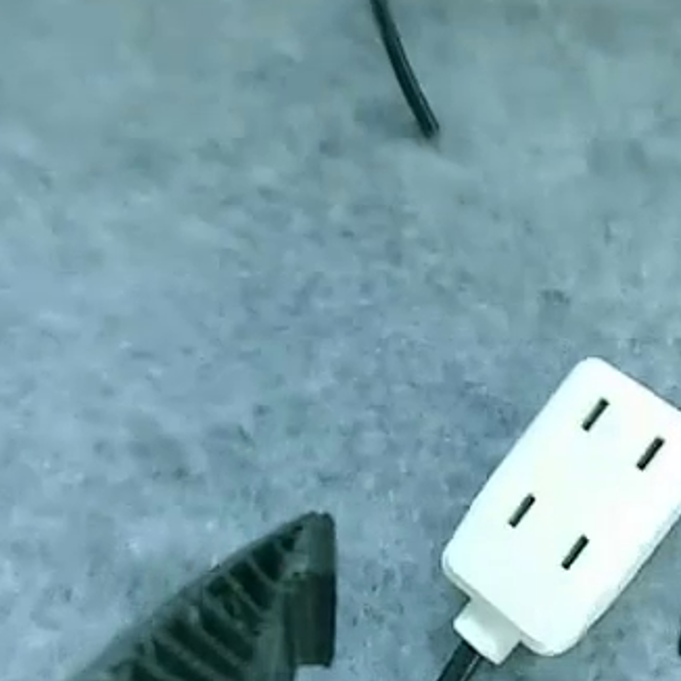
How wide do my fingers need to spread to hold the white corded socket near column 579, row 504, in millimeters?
30 mm

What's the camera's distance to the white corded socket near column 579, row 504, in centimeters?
16.6 cm

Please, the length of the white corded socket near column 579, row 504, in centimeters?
5.6 cm

